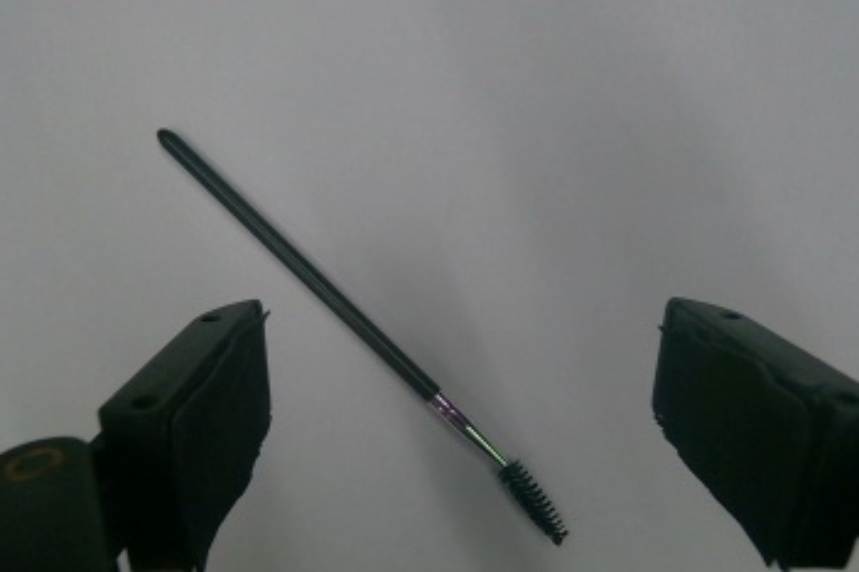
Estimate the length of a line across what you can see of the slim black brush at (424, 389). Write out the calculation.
Physical size: about 17.2 cm
Edges: (170, 131), (565, 531)
Size in the image = sqrt((565 - 170)^2 + (531 - 131)^2) = 562 px
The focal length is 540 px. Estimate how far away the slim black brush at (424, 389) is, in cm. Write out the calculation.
Depth = focal length * physical size / size in the image = 540 * 17.2 / 562 = 16.5 cm
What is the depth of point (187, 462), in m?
0.066
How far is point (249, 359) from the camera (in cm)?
8.6
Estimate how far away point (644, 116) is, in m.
0.165
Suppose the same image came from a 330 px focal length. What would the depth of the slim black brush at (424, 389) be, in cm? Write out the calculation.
Depth = focal length * physical size / size in the image = 330 * 17.2 / 562 = 10.1 cm
